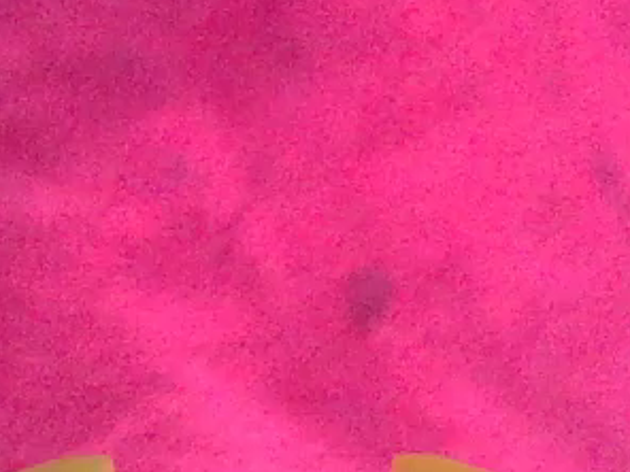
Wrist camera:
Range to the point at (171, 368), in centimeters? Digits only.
15

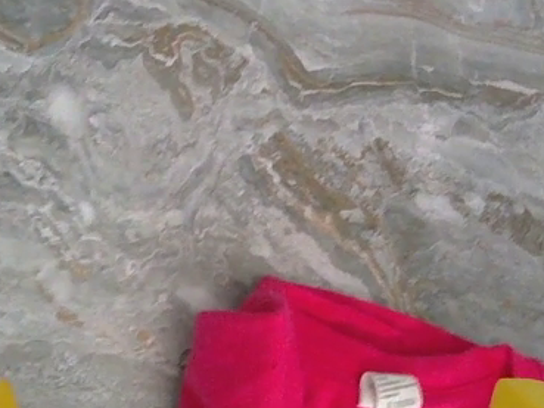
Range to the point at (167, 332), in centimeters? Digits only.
26

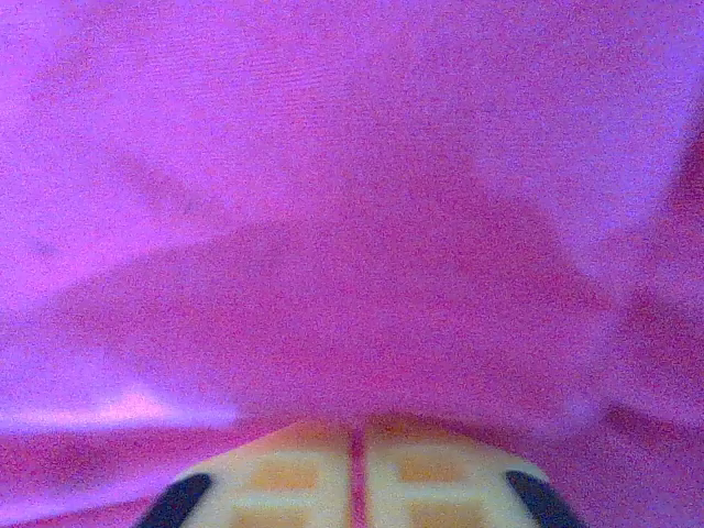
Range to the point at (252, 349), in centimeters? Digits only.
8

